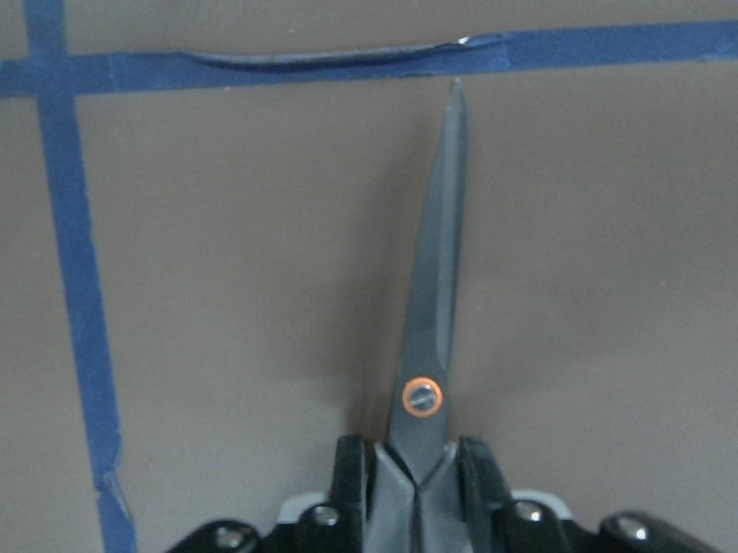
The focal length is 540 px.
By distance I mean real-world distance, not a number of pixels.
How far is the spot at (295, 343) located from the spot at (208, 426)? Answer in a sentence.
The actual distance between the spot at (295, 343) and the spot at (208, 426) is close to 3.6 centimeters.
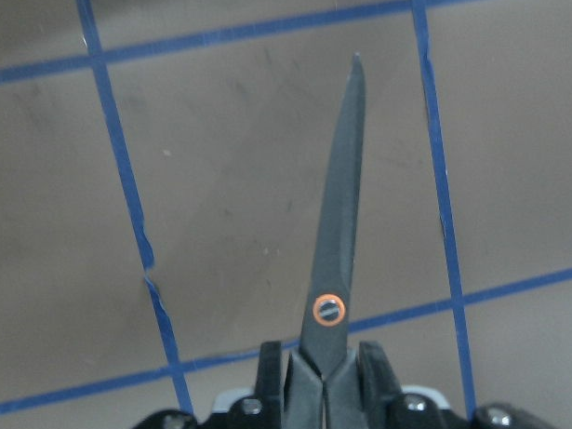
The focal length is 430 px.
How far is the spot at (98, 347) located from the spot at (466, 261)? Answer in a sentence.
The actual distance between the spot at (98, 347) and the spot at (466, 261) is close to 31.0 centimeters.
